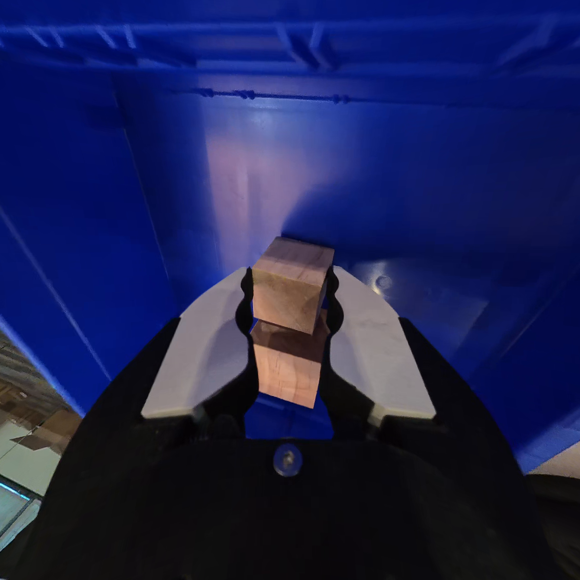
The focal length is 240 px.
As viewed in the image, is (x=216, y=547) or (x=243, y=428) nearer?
(x=216, y=547)

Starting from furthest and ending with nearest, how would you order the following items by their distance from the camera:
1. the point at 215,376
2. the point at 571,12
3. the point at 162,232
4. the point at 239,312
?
the point at 162,232 → the point at 239,312 → the point at 215,376 → the point at 571,12

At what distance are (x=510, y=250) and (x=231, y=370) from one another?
152mm

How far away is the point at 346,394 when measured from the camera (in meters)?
0.067

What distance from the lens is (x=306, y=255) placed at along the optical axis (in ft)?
0.470

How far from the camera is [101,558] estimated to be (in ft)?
0.123

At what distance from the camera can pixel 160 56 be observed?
7.3cm

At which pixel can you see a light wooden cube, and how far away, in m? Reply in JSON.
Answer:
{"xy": [288, 298], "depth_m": 0.133}

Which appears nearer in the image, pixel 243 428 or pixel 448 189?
pixel 448 189

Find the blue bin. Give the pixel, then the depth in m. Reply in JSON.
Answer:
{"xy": [314, 157], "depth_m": 0.132}

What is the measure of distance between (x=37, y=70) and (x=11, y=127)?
0.094 ft

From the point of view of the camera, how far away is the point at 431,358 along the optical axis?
75mm

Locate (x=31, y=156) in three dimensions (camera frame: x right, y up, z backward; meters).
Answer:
(-0.123, 0.064, -0.116)

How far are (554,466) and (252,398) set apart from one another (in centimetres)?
29.5

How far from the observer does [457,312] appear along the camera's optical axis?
15.6 centimetres

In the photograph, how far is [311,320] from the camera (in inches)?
5.38

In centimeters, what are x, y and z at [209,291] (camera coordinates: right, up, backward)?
(-3.5, -0.1, -10.5)

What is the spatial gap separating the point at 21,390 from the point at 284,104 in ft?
17.878

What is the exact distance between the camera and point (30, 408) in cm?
380.8
